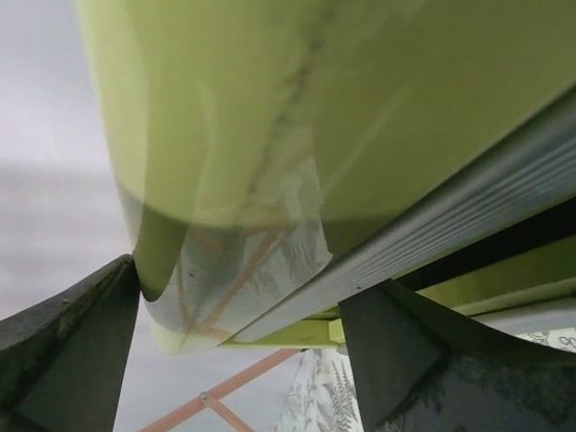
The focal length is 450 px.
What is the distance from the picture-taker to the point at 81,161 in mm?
339

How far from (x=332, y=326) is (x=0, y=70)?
0.904 feet

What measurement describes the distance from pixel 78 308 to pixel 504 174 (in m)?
0.085

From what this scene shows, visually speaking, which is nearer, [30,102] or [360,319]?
[360,319]

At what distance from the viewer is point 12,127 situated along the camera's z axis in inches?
12.26

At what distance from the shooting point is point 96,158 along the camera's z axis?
340 millimetres

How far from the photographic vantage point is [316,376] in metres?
0.533

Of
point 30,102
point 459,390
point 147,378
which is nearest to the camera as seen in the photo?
point 459,390

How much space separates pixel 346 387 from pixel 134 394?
308 millimetres

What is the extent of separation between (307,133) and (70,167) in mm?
330

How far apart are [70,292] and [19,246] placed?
1.096 ft

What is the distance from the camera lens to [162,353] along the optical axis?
536mm

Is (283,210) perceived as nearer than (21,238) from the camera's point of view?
Yes

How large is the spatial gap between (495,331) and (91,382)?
0.284ft

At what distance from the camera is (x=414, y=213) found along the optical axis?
7.5cm

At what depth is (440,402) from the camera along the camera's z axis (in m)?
0.078

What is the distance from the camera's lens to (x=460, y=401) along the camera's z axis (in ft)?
0.231

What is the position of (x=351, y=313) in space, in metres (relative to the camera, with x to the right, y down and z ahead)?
(0.018, 0.028, 0.134)

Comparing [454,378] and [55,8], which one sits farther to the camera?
[55,8]

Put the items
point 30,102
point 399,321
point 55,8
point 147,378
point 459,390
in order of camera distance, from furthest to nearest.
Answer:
point 147,378, point 30,102, point 55,8, point 399,321, point 459,390

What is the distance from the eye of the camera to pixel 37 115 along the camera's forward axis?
0.310 meters

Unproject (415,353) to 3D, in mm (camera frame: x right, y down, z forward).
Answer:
(24, 26, 88)

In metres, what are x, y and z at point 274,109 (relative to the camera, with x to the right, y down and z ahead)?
(-0.002, -0.014, 0.060)
